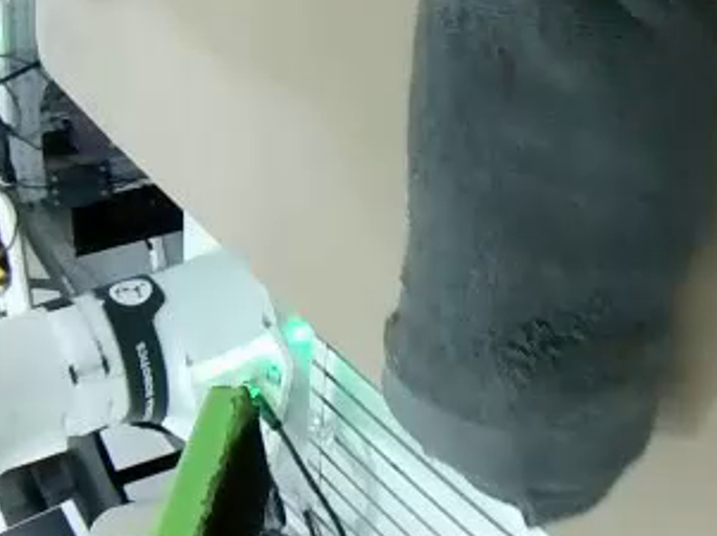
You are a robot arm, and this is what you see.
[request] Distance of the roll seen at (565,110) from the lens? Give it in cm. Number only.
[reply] 18
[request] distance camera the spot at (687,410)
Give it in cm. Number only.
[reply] 25
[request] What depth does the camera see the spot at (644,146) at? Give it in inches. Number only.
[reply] 7
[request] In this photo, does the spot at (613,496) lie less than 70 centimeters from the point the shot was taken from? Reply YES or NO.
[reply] YES
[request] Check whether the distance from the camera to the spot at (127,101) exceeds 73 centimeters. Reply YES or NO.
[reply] NO
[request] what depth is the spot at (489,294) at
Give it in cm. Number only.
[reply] 21
